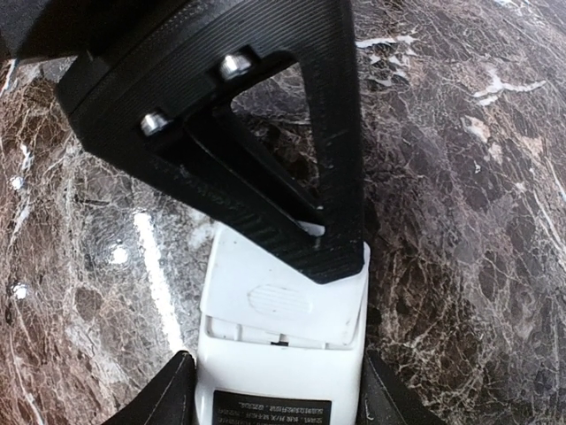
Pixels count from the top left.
1. Tell me the distance from the viewpoint to the point at x=520, y=267. Use m. Leave out the unit.
0.098
2. Is the gap between the camera and the point at x=470, y=82 smaller than 0.09 m?
Nope
3. distance the point at x=520, y=267 and the point at x=430, y=33
Use m. Leave out the unit.
0.139
4. How far is the point at x=142, y=313 from me, looking through this camera, in m? Leave out the unit.
0.113
5. Does the point at x=430, y=33 fall at a range of less than 0.08 m from the camera?
Nope
6. Check if the point at x=36, y=77 is closer to camera than the point at x=207, y=360.
Nope
7. What's the distance from my viewpoint to the point at x=340, y=163, in m? Leave out the unit.
0.062
